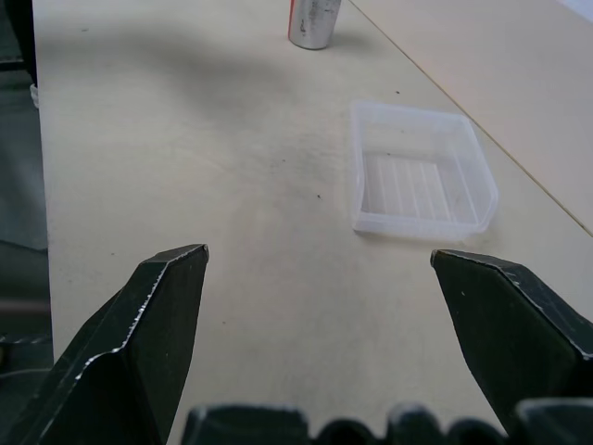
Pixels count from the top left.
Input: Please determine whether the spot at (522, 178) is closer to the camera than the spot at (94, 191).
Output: no
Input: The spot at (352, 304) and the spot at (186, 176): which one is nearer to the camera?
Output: the spot at (352, 304)
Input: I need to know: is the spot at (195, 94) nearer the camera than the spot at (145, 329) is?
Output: no
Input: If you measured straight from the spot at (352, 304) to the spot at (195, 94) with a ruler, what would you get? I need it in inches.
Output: 9.4 inches
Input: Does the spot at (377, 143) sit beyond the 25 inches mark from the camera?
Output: no
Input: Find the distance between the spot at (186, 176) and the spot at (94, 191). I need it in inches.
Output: 2.5 inches
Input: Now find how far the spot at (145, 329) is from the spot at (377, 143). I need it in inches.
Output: 11.7 inches
